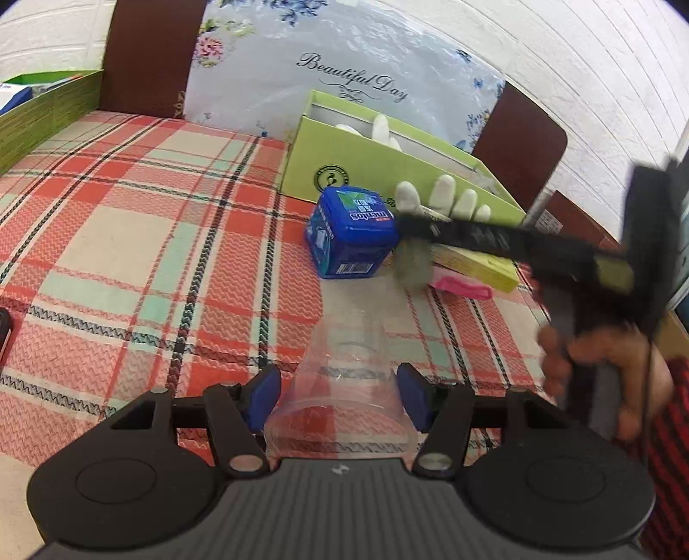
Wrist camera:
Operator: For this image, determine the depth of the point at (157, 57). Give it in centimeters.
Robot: 31.8 centimeters
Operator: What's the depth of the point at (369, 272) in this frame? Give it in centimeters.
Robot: 25.9 centimeters
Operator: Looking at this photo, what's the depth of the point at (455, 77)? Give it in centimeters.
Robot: 39.6 centimeters
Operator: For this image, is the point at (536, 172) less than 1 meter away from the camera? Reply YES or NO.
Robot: YES
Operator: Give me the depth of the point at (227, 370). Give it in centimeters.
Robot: 16.5 centimeters
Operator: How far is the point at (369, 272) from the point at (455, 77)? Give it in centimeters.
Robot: 38.2 centimeters
